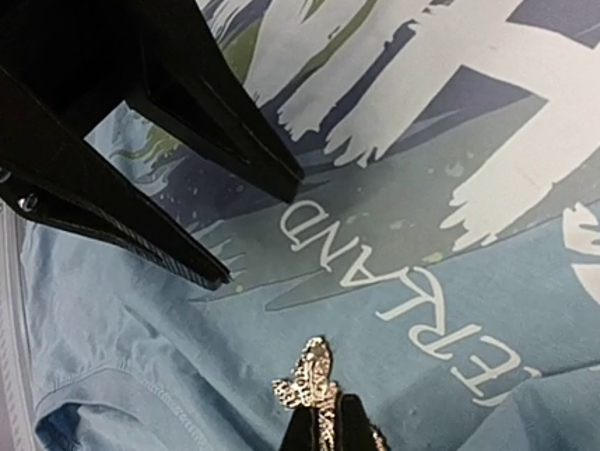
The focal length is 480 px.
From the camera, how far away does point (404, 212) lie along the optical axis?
0.13 m

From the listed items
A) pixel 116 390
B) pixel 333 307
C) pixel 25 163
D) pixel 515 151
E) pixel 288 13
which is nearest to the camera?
pixel 25 163

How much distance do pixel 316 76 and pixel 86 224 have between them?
0.305 feet

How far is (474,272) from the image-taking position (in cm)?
11.6

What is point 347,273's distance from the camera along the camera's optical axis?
0.14 metres

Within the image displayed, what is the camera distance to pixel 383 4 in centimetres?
14.9

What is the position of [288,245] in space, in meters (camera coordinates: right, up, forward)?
(-0.004, -0.007, 0.160)

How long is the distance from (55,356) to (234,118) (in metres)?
0.23

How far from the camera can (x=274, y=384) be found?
0.15m

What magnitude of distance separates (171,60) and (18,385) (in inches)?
13.85

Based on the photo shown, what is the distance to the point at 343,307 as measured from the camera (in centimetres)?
14.1

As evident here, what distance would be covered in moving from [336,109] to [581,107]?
7.9 cm

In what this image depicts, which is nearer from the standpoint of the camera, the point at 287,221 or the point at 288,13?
the point at 287,221

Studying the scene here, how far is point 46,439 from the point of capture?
229 mm

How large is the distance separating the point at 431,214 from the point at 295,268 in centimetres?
4.9

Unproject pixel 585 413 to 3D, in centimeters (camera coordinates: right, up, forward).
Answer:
(6.1, -4.2, 8.7)

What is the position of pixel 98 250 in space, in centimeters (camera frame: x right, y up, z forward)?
(-11.0, -1.5, 25.0)

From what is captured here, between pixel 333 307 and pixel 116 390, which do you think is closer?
pixel 333 307

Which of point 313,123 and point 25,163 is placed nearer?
point 25,163

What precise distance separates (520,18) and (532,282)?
0.07 m

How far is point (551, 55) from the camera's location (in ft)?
0.36

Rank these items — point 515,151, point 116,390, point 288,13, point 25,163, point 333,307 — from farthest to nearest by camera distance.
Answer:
point 116,390
point 288,13
point 333,307
point 515,151
point 25,163

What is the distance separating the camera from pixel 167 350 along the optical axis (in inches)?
7.51
